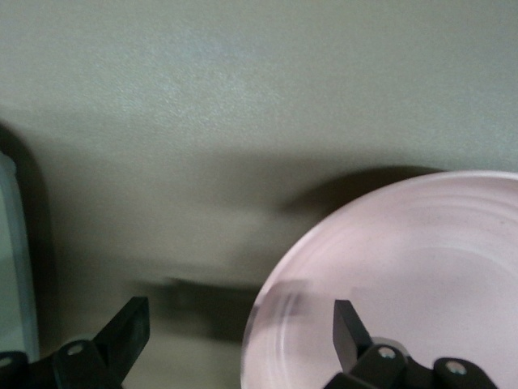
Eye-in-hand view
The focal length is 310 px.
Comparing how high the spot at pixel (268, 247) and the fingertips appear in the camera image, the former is higher.
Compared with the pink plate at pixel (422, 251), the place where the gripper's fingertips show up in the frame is lower.
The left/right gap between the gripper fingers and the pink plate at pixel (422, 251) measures 9.2 cm to the right.
